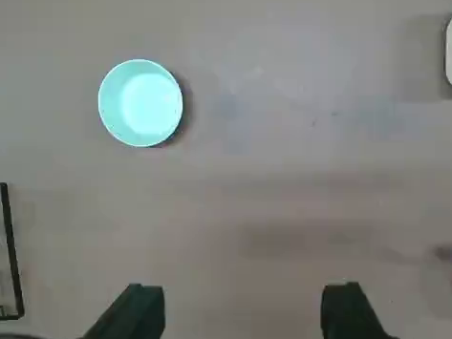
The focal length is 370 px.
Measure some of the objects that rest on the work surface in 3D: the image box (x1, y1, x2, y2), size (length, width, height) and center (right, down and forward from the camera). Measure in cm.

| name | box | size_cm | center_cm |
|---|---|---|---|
| turquoise bowl | [98, 59, 183, 147] | [11.8, 11.1, 3.6] | [-12.1, -9.4, 55.5] |

